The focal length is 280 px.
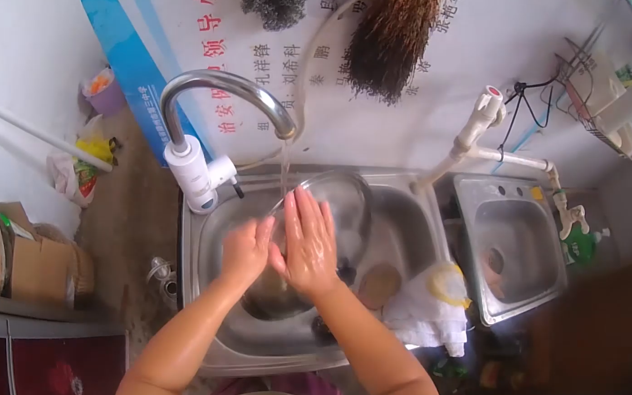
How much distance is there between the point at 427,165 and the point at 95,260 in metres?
1.496

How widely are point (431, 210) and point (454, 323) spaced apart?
0.786 ft

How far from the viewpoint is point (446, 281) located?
0.495 metres

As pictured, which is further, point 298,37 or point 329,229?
point 329,229

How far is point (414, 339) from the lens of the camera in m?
0.454

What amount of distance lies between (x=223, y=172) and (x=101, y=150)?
1.398 meters

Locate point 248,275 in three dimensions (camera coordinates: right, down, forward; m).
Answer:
(-0.088, 0.103, 0.355)

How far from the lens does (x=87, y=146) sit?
1229 millimetres

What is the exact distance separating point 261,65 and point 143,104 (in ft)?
0.603

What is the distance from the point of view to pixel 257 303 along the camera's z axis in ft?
1.489

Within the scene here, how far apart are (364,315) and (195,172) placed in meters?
0.302

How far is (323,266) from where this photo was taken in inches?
15.37

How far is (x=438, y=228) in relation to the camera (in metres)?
0.555

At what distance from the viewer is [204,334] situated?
318 millimetres

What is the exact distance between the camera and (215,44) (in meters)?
0.291

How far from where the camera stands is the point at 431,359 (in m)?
1.170

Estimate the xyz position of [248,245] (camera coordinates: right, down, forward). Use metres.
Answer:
(-0.088, 0.064, 0.358)

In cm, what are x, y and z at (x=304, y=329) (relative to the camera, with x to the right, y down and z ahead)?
(-1.9, 29.7, 58.3)

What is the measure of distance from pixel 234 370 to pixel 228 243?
0.232 meters
